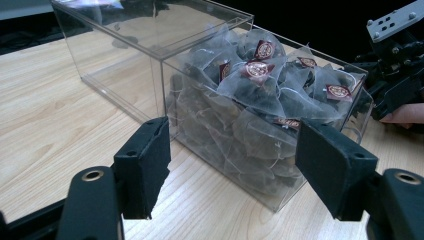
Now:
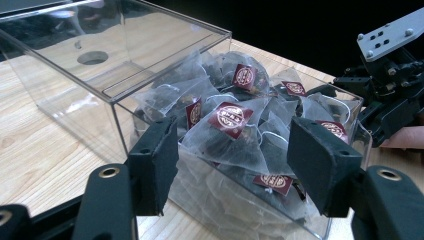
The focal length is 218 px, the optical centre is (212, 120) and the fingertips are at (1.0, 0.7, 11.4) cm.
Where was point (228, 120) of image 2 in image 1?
[255, 71]
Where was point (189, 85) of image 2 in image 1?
[221, 50]
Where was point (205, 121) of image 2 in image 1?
[236, 73]
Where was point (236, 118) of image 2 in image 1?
[261, 70]
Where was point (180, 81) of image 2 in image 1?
[212, 48]
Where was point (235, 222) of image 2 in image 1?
[254, 163]
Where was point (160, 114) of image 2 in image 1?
[198, 71]
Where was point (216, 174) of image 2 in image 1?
[244, 114]
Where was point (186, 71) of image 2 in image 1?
[216, 45]
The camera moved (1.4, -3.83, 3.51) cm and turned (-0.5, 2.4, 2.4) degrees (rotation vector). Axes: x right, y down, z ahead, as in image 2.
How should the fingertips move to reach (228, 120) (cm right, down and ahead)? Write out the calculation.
In image 1: (255, 71)
Lens distortion: small
Without the rotation = (255, 71) rotated by (0.5, -2.4, -2.4) degrees = (244, 68)
Shift in y = 68 − 120 = -52 px
Pixels from centre = 68 − 120 = -52 px
Depth = (focal length × move down − pixels from centre × move ahead) / shift = (218 × (-3.83) − (-52) × 3.51) / (-52) = (-834.94 − (-182.52)) / (-52) = -652.42 / (-52) = 12.5 cm
Right of the camera = (x − centre x) × depth / focal length = (228 − 212) × 12.5 / 218 = 0.9 cm
Down from the camera = (y − centre y) × depth / focal length = (120 − 120) × 12.5 / 218 = 0.0 cm
From the fingertips = (right, down, depth) − fingertips = (0.9, 0.0, 12.5) − (1.0, 0.7, 11.4) = (-0.1, -0.7, 1.1) cm
If I closed now, would that point be between the fingertips? maybe
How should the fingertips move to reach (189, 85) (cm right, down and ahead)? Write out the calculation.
In image 1: (221, 50)
Lens distortion: small
Without the rotation = (221, 50) rotated by (0.5, -2.4, -2.4) degrees = (209, 48)
Shift in y = 48 − 85 = -37 px
Pixels from centre = 48 − 120 = -72 px
Depth = (focal length × move down − pixels from centre × move ahead) / shift = (218 × (-3.83) − (-72) × 3.51) / (-37) = (-834.94 − (-252.72)) / (-37) = -582.22 / (-37) = 15.7 cm
Right of the camera = (x − centre x) × depth / focal length = (189 − 212) × 15.7 / 218 = -1.7 cm
Down from the camera = (y − centre y) × depth / focal length = (85 − 120) × 15.7 / 218 = -2.5 cm
From the fingertips = (right, down, depth) − fingertips = (-1.7, -2.5, 15.7) − (1.0, 0.7, 11.4) = (-2.7, -3.2, 4.3) cm
If I closed now, would that point be between the fingertips? no
